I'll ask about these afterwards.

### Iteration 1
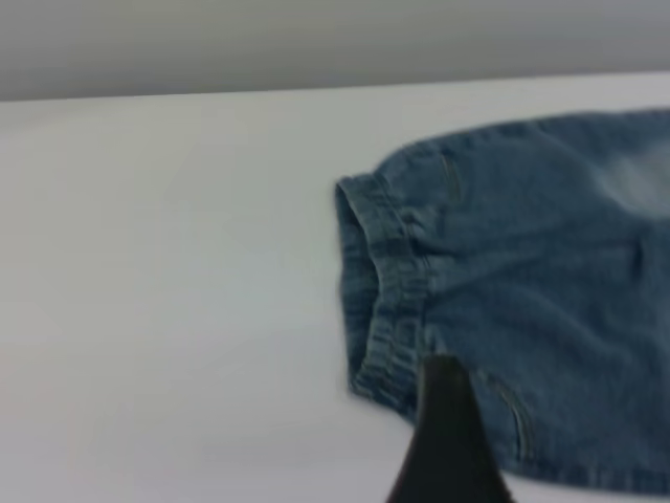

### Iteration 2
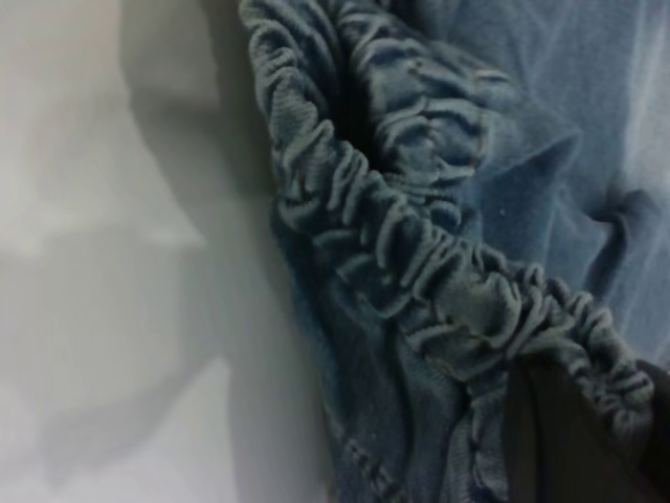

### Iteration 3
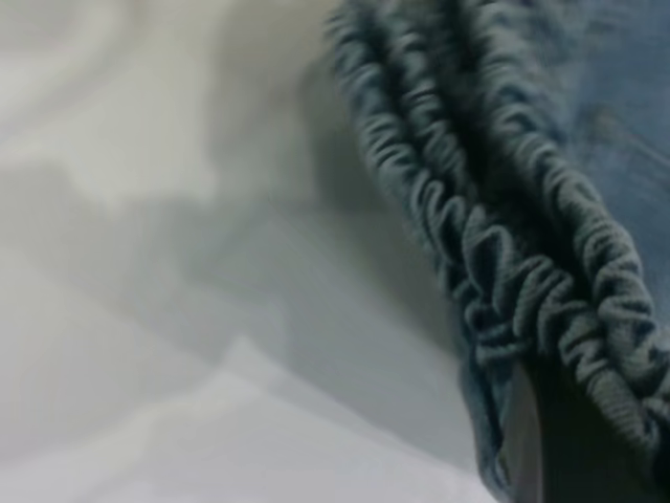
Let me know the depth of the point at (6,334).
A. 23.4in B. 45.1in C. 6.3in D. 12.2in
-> C
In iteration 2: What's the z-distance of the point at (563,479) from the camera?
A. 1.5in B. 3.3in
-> B
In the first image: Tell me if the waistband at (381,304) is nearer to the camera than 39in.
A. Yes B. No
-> A
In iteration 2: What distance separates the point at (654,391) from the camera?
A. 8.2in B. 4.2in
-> B
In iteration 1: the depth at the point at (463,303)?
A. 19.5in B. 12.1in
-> A
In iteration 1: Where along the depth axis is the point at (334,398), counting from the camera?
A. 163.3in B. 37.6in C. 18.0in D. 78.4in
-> C
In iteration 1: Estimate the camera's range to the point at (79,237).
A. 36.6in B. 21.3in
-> B
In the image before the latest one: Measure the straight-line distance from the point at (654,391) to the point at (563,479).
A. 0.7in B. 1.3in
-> B
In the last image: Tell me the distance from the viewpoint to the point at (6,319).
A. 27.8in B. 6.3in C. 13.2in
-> B
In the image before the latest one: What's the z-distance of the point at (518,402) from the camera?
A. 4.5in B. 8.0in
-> A
